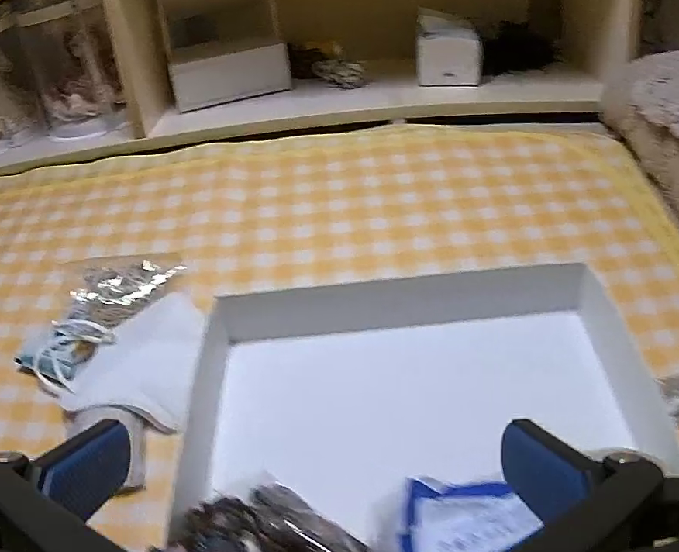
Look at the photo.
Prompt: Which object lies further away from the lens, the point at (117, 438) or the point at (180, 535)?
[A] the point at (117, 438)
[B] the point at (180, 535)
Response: B

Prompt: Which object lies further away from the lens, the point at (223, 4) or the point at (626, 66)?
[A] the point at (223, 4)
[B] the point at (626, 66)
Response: A

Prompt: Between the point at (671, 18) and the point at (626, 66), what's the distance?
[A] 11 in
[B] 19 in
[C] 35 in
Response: A

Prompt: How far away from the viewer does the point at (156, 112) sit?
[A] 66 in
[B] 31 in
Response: B

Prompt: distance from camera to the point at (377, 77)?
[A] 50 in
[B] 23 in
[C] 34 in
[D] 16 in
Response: C

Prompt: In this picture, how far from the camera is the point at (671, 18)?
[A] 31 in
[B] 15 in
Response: A

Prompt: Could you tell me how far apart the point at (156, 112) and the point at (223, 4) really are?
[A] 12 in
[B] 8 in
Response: B

